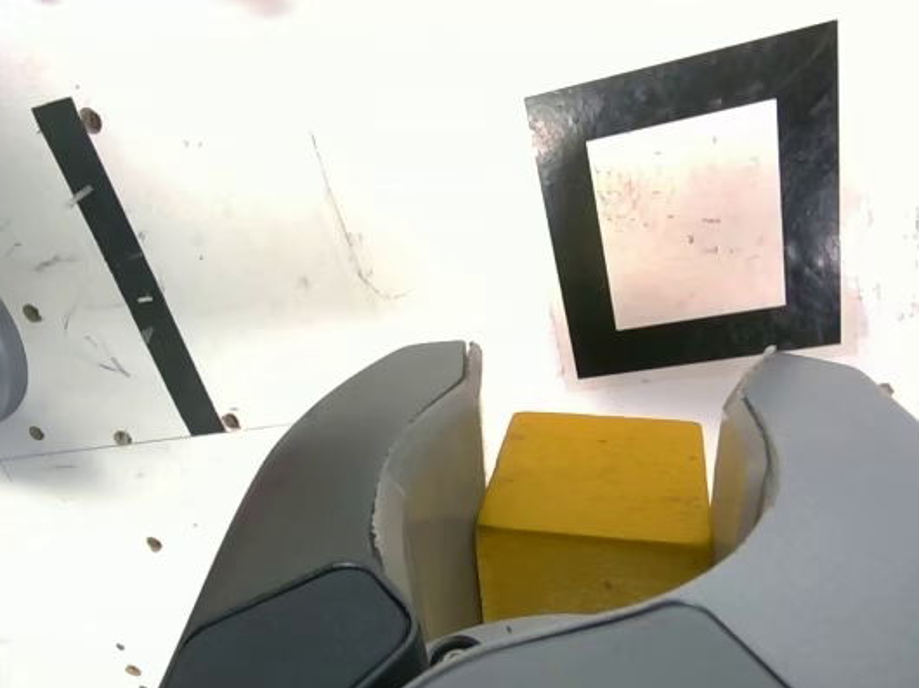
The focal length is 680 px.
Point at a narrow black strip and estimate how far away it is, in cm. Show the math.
Position in the image: (63, 130)
Edge pixels: (50, 102), (205, 432)
Apparent span = sqrt((205 - 50)**2 + (432 - 102)**2) = 365 px
Real span ~ 14.9 cm
Depth = focal length * real span / apparent span = 680 * 14.9 / 365 = 27.8 cm
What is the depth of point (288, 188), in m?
0.260
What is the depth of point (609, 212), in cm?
24.2
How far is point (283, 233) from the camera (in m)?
0.270
